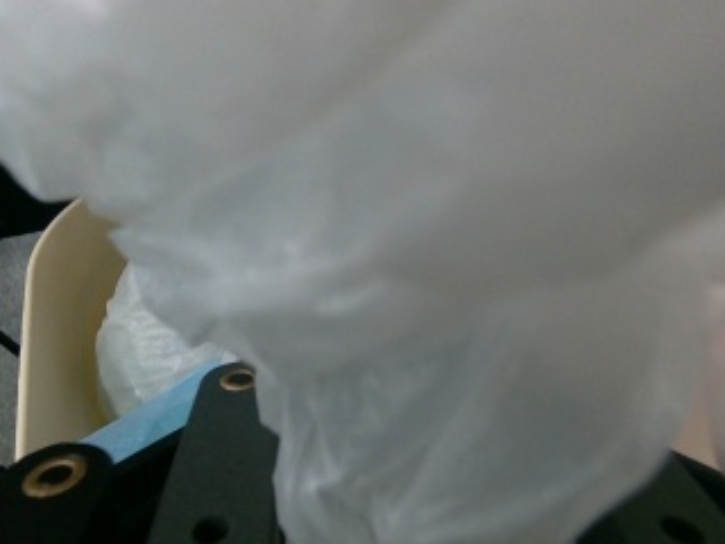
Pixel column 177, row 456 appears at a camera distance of 67 millimeters.
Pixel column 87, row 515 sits 59 millimeters from the camera.
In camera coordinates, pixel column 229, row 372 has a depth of 84 millimeters.
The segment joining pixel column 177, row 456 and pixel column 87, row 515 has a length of 12 millimeters.
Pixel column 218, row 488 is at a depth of 63 millimeters.
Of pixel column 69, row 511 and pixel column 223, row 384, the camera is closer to pixel column 69, row 511.
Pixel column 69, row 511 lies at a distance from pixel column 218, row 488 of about 19 millimeters.
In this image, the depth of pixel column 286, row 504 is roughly 61 millimeters.
